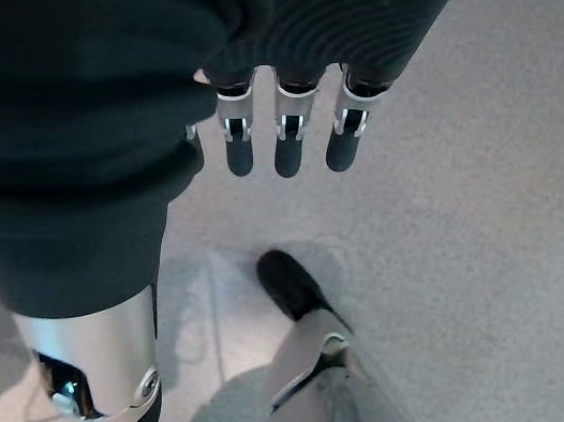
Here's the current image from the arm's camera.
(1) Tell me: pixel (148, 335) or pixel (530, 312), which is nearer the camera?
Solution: pixel (148, 335)
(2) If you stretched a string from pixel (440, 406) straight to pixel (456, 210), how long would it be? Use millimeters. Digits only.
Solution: 299
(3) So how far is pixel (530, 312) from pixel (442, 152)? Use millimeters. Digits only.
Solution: 272
